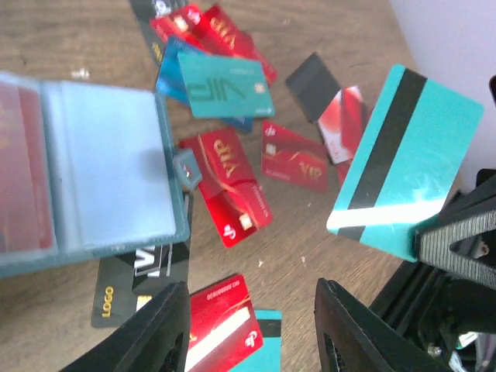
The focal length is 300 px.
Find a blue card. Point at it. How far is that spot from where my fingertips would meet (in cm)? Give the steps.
Where the fingertips would meet: at (253, 299), depth ≈ 9.5 cm
Blue card: at (422, 125), depth ≈ 14.5 cm
Forward = object depth − fingertip depth = 14.5 − 9.5 = 5.0 cm
Right of the fingertips ≈ 8.2 cm
Down from the fingertips ≈ -6.5 cm
Distance = √(forward² + right² + down²) = √(5.0² + 8.2² + (-6.5)²) = 11.6 cm
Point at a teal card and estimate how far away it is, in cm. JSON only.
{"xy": [225, 87], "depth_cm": 25.4}
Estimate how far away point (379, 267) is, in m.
0.333
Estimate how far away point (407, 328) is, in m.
0.333
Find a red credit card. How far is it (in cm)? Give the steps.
Position in the image: (229, 187)
Opposite edges: (206, 133), (250, 234)
Size in pixels = √((250 − 206)² + (234 − 133)²) = 110 px
Actual size ≈ 8.5 cm
Distance from the camera = focal length × actual size ÷ size in pixels = 300 × 8.5 ÷ 110 = 23.2 cm
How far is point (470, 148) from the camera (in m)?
0.580
